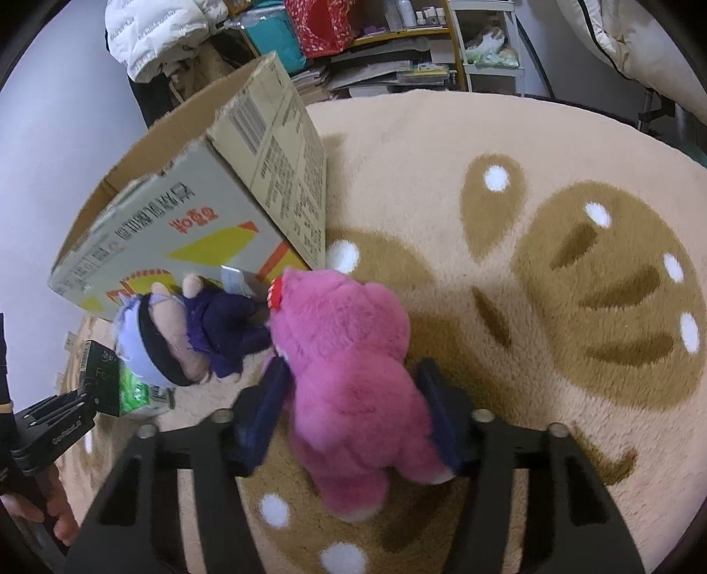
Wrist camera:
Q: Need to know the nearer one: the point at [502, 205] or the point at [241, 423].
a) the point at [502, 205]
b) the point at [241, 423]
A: b
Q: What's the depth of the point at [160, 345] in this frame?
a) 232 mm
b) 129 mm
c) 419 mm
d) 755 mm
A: b
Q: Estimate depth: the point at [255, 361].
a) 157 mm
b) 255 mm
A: a
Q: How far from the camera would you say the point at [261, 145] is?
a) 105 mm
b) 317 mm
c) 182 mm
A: a
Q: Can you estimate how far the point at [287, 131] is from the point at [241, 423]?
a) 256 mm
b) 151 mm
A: b
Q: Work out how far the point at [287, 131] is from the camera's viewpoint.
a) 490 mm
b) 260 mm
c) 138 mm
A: c
